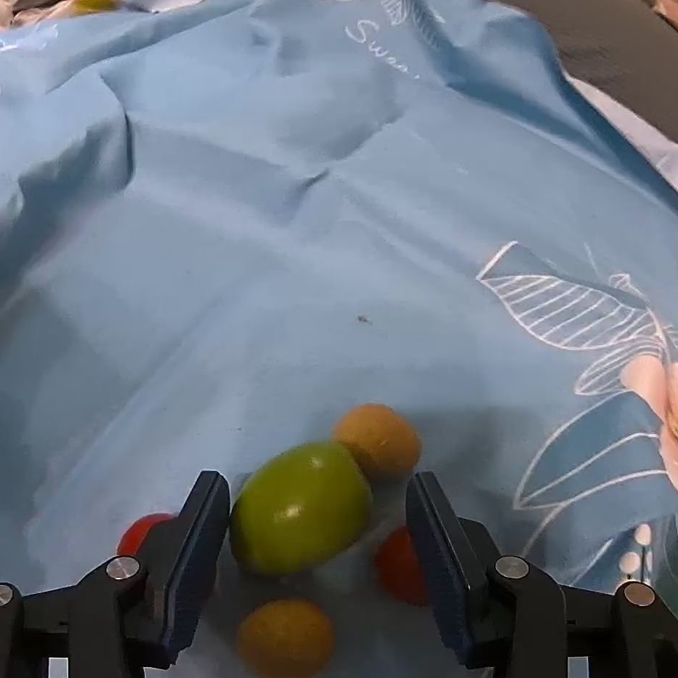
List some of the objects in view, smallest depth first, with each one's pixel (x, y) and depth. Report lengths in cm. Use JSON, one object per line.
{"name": "red cherry tomato", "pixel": [129, 543], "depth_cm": 10.9}
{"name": "red cherry tomato", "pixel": [400, 572], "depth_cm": 12.0}
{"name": "small orange-brown fruit", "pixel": [384, 445], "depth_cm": 13.5}

